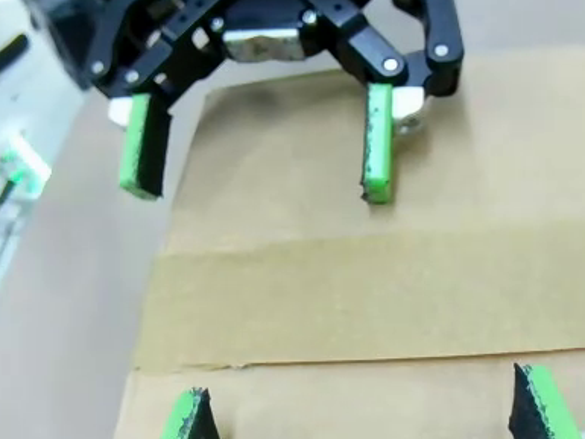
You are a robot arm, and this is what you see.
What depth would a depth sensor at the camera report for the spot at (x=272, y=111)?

Roughly 22.7 cm from the viewpoint.

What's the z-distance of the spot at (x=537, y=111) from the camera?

18.9 cm, roughly.

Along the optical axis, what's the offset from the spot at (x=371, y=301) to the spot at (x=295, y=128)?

Roughly 5.9 cm farther from the camera.

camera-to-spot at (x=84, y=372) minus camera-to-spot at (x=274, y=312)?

The gap is 15.0 cm.

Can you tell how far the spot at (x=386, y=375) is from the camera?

That's 14.1 cm.

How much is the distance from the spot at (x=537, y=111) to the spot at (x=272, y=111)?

approx 10.6 cm

